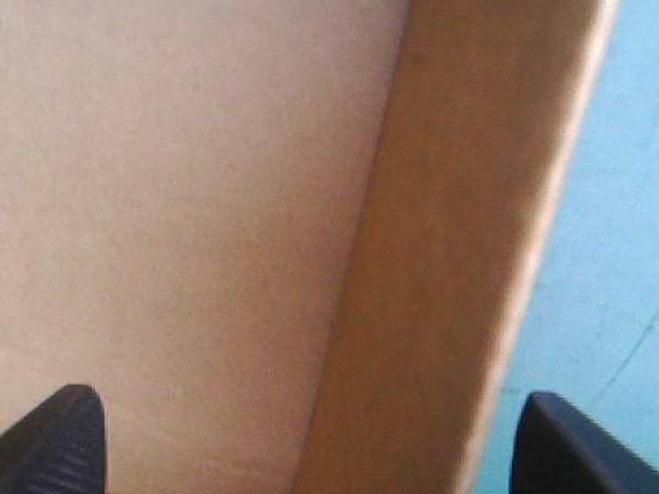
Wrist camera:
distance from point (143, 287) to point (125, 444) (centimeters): 4.3
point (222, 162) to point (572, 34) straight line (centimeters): 10.8
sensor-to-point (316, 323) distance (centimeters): 19.9
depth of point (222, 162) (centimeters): 19.1
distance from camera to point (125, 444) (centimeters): 20.6
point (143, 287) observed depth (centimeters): 19.7
